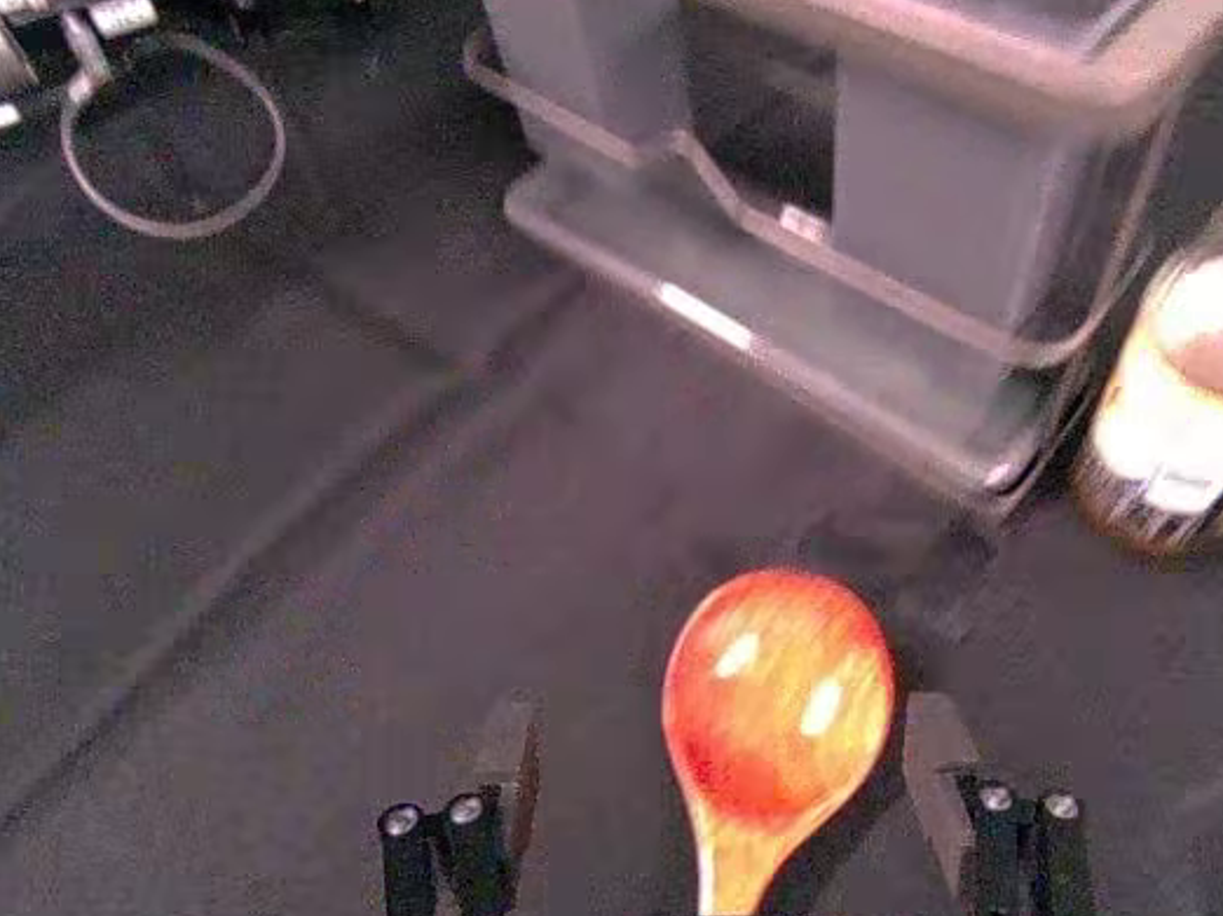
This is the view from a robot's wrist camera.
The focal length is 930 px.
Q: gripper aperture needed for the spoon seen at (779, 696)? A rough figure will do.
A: Approx. 0.06 meters
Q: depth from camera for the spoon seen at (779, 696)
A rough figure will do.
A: Approx. 0.25 meters
